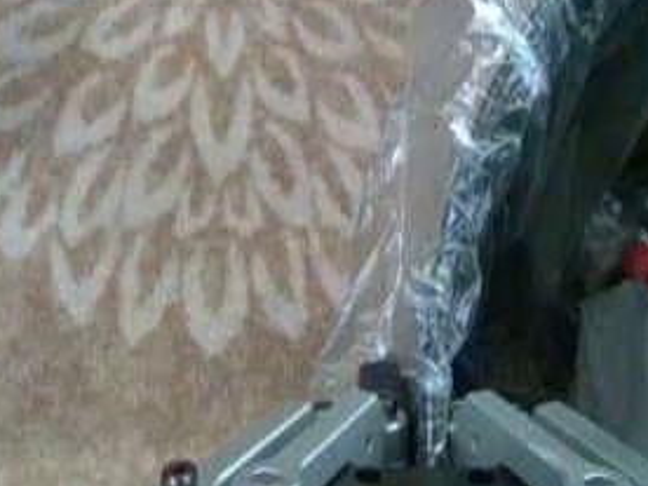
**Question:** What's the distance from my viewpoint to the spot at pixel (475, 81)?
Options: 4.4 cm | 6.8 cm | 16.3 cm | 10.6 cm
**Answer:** 16.3 cm

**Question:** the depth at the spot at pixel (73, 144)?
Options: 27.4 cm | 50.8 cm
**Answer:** 50.8 cm

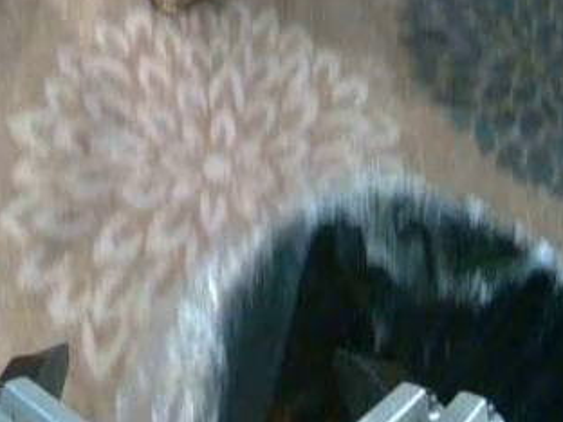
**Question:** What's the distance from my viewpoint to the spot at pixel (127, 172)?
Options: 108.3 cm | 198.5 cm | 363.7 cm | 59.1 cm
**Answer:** 59.1 cm

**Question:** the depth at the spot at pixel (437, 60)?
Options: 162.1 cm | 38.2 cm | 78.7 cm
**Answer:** 78.7 cm

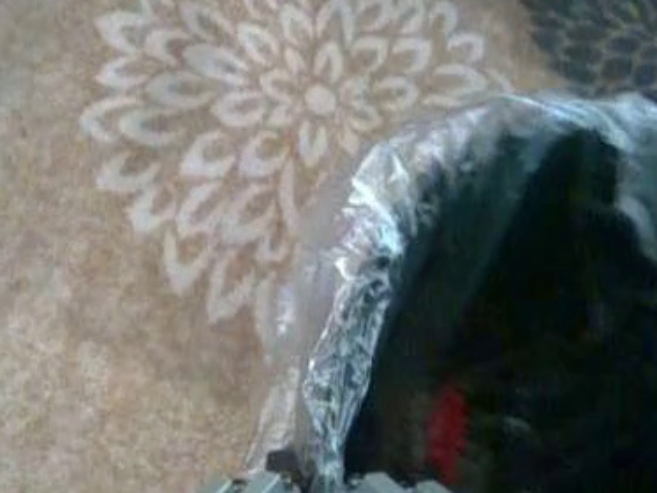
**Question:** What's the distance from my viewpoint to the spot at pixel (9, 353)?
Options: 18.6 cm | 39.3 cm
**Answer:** 39.3 cm

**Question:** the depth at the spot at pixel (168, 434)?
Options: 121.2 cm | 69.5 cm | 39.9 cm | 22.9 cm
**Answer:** 39.9 cm

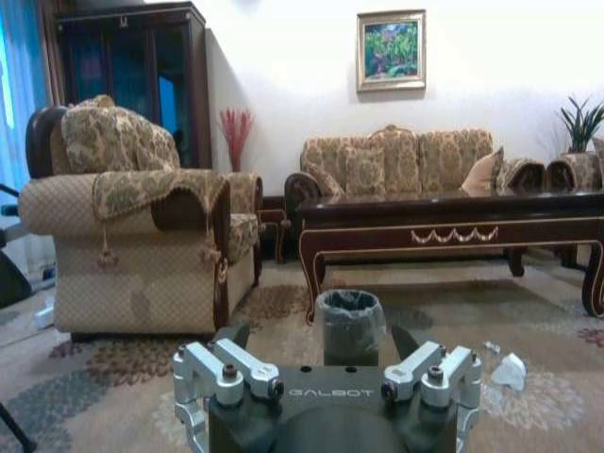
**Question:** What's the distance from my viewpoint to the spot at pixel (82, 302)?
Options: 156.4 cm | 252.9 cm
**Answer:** 156.4 cm

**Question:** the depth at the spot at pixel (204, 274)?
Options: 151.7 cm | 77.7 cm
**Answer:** 151.7 cm

